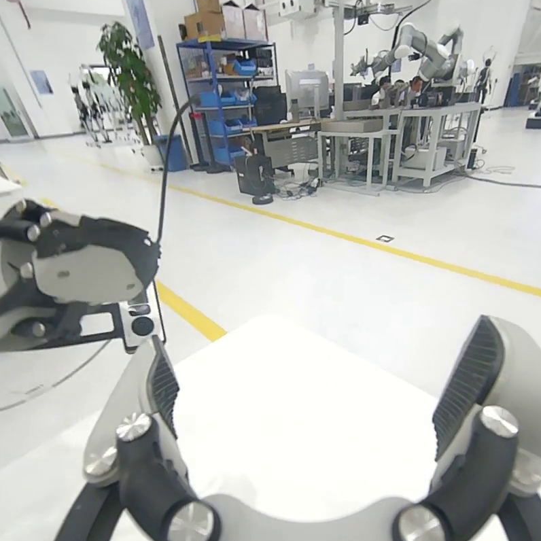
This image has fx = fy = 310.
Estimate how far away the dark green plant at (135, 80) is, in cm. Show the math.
True size ≈ 52.4 cm
Opposite edges: (117, 88), (151, 74)
Apparent size = √((151 - 117)² + (88 - 74)²) = 37 px
Depth = focal length · true size / apparent size = 310 · 52.4 / 37 = 439.0 cm
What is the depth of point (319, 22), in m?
4.265
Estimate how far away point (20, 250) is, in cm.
17.1
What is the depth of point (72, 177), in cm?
445.9
